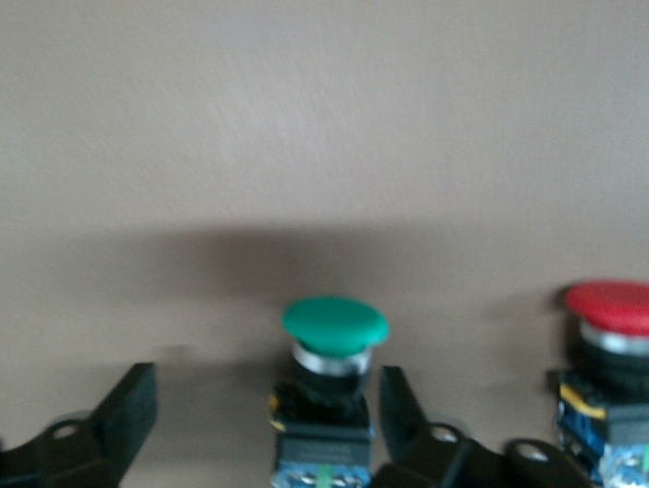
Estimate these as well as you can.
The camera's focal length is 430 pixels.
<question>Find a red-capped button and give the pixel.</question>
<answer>(612,378)</answer>
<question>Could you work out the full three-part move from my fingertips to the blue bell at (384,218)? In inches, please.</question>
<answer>No blue bell in this image.</answer>
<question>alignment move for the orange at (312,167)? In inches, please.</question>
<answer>No orange visible.</answer>
